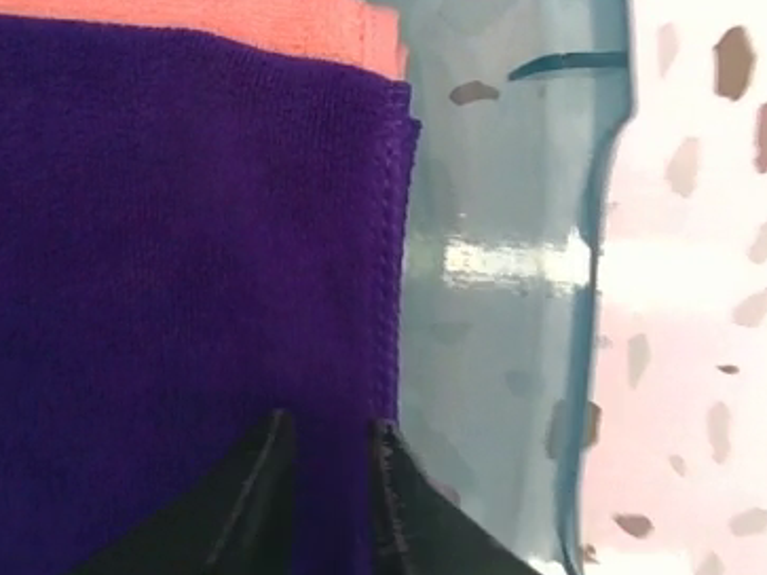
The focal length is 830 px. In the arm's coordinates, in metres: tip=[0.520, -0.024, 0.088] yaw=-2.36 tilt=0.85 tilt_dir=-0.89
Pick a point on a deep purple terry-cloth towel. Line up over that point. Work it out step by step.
Deep purple terry-cloth towel: at (9, 263)
Spot straight below the gripper: (322, 420)
Error right in the image ≈ -0.059 m
Error up in the image ≈ 0.030 m
Image right, in the arm's axes = (cos(yaw), sin(yaw)) = (cos(-2.36), sin(-2.36)) = (-0.710, -0.704)
Image up, in the arm's axes = (-sin(yaw), cos(yaw)) = (0.704, -0.710)
Move = error right × image right + error up × image up = -0.059 × (-0.710, -0.704) + 0.030 × (0.704, -0.710) = (0.063, 0.020) m
Target = tip + move = (0.520, -0.024) + (0.063, 0.020) = (0.583, -0.004) m
Length of the move = √(0.063² + 0.020²) = 0.066 m
Lined up before the move (within 0.02 m)? 0.066 ≥ 0.02, so no
